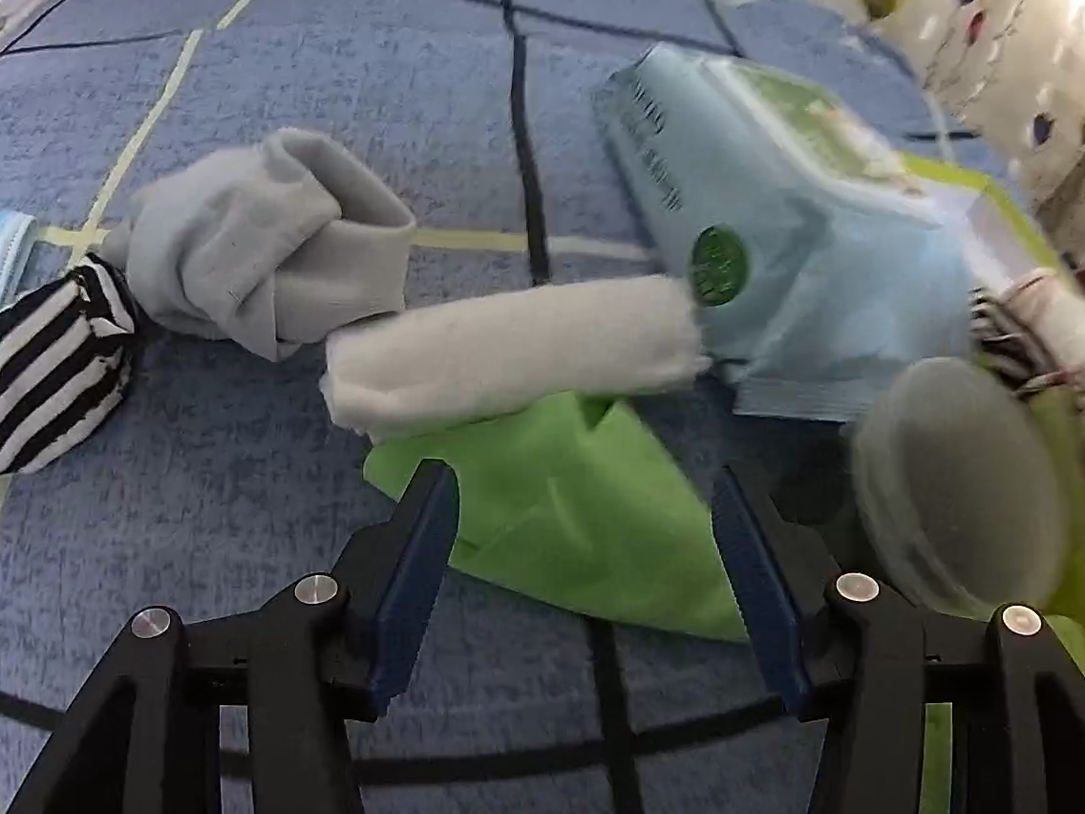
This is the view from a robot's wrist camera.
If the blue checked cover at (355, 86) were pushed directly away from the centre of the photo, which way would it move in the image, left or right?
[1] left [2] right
1
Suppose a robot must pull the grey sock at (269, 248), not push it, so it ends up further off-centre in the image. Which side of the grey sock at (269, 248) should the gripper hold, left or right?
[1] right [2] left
2
